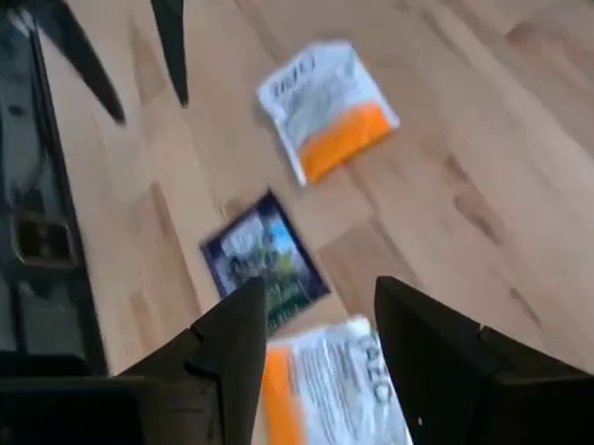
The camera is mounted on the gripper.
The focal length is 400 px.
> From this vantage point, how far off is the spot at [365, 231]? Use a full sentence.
As far as I can tell, the spot at [365, 231] is 8.6 inches from the camera.
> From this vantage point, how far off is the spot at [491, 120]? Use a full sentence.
As far as I can tell, the spot at [491, 120] is 7.8 inches from the camera.
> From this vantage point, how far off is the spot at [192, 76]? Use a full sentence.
As far as I can tell, the spot at [192, 76] is 12.3 inches from the camera.
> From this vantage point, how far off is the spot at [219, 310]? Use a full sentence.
As far as I can tell, the spot at [219, 310] is 3.2 inches from the camera.
